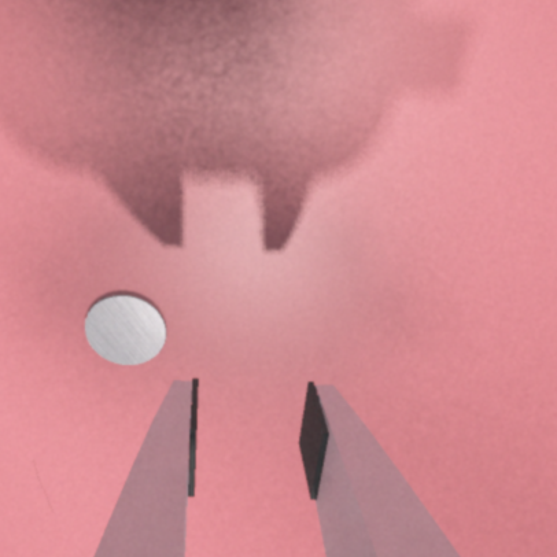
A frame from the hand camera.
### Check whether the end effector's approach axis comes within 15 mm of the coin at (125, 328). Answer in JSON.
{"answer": false}

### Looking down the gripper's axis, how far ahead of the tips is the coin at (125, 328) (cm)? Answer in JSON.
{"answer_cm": 5.0}

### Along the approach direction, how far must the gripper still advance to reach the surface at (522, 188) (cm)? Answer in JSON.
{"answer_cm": 5.0}

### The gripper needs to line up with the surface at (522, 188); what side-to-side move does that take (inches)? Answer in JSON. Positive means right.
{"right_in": 2.7}

